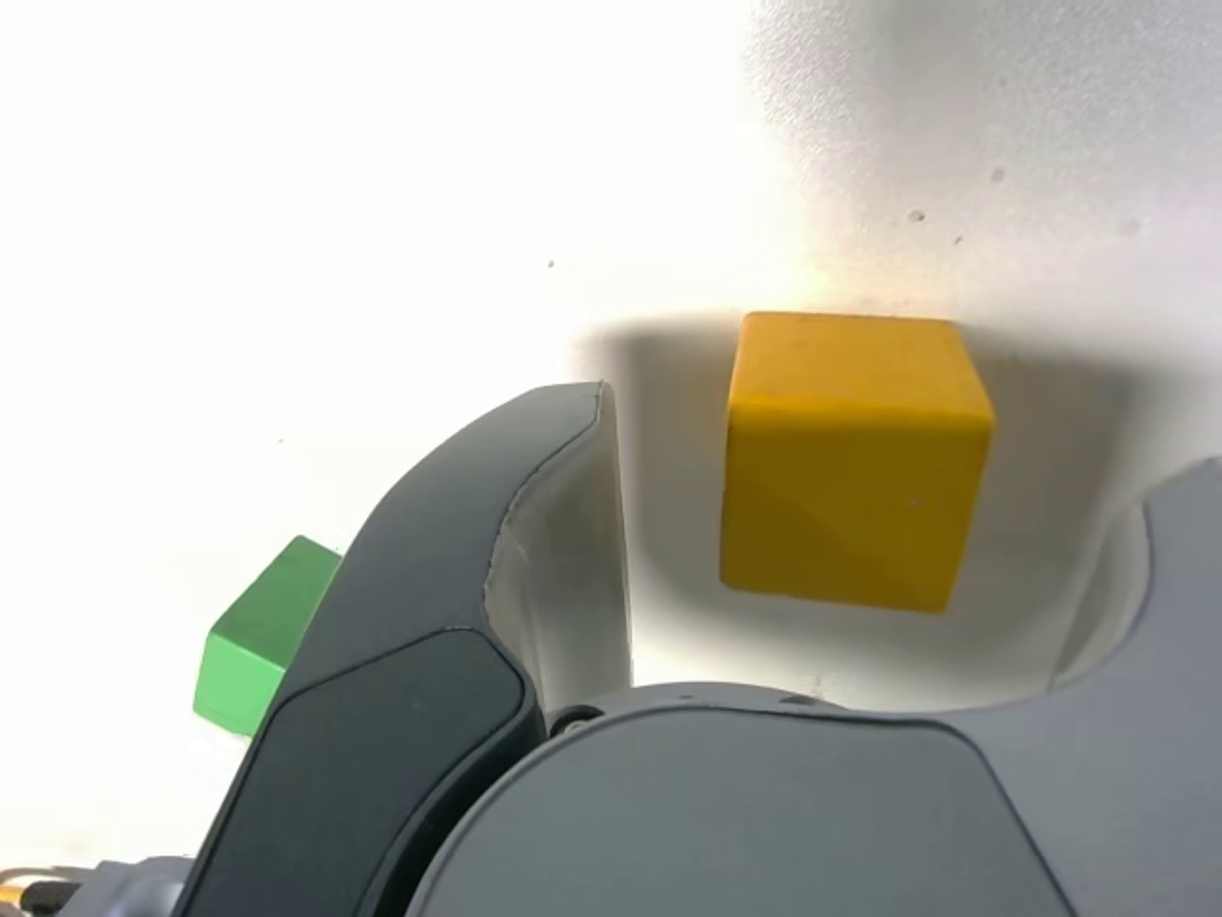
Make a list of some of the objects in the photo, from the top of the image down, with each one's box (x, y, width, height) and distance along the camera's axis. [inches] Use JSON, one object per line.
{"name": "yellow cube", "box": [720, 313, 275, 298], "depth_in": 4.5}
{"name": "green block", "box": [193, 537, 149, 199], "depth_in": 7.2}

